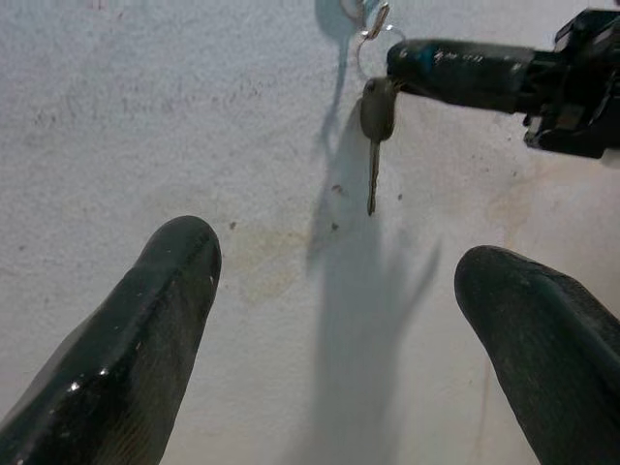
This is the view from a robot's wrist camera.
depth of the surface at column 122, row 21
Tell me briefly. Depth: 17.1 cm.
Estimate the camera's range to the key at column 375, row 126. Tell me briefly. Close to 22.6 cm.
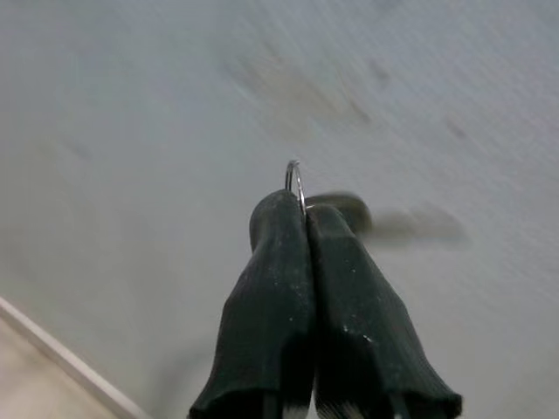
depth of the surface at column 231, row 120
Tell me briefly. Depth: 26.5 cm.
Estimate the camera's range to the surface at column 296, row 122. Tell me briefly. Close to 24.0 cm.
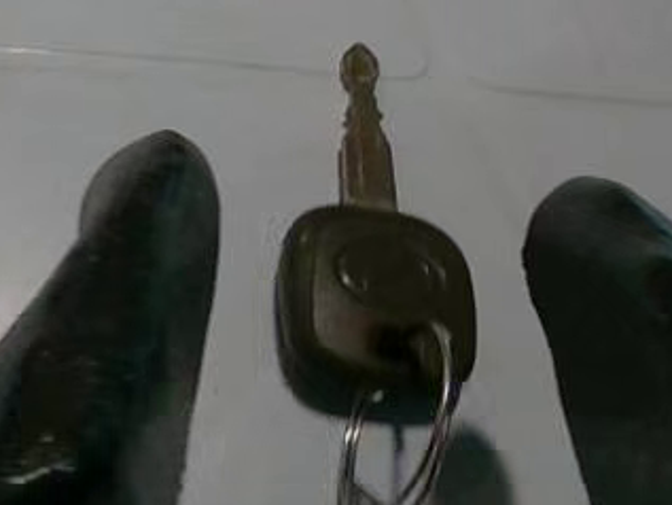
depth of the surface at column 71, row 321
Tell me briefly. Depth: 6.6 cm.
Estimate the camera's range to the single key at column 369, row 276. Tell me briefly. Close to 13.1 cm.
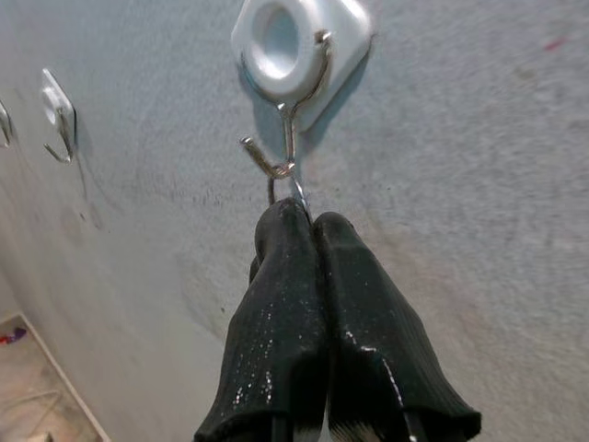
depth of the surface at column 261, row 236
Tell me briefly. Depth: 10.0 cm.
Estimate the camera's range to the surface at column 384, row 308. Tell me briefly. Close to 6.4 cm.
